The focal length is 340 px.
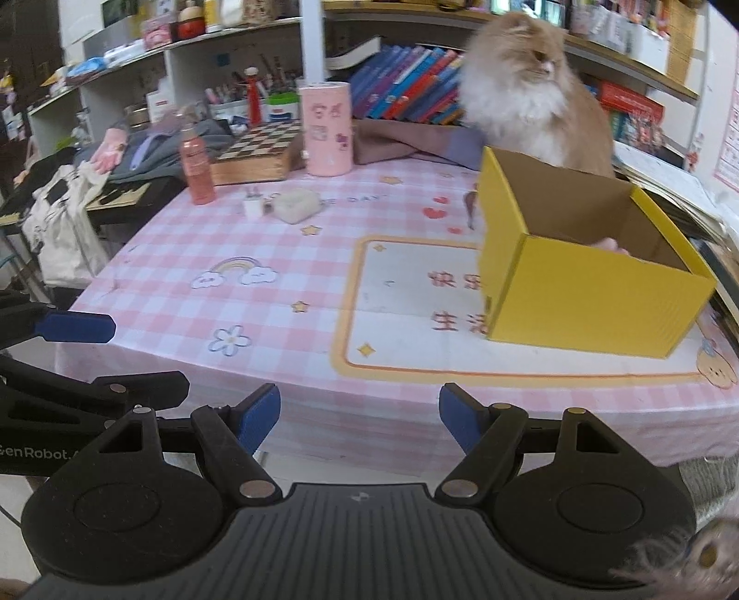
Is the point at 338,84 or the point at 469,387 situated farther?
the point at 338,84

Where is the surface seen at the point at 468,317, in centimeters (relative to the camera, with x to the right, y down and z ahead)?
(10.9, 1.0, 32.6)

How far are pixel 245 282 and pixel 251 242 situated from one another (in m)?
0.08

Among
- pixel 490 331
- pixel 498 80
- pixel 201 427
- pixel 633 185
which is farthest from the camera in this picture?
pixel 498 80

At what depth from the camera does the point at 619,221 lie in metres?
0.38

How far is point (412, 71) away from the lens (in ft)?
2.06

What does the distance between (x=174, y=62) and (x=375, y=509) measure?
1.02 metres

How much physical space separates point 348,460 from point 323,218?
1.029 feet

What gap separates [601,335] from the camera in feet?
0.88

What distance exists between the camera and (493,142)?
0.52 m

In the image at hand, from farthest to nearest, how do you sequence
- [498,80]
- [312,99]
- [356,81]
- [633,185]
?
[356,81] → [312,99] → [498,80] → [633,185]

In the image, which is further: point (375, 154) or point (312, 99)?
point (375, 154)

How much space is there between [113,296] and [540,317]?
474 millimetres

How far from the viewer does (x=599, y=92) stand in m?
0.56

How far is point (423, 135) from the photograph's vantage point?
605 millimetres

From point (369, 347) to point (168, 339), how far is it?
19.9 centimetres

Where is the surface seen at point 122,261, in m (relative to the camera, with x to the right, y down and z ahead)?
(-0.336, -0.066, 0.410)

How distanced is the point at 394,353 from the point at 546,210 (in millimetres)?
301

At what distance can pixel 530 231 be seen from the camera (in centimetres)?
43.2

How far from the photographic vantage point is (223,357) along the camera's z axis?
0.963ft

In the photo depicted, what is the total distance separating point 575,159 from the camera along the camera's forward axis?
1.407ft

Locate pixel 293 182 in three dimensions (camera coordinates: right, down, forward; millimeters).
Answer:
(-108, -211, 554)

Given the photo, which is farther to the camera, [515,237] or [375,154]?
[375,154]
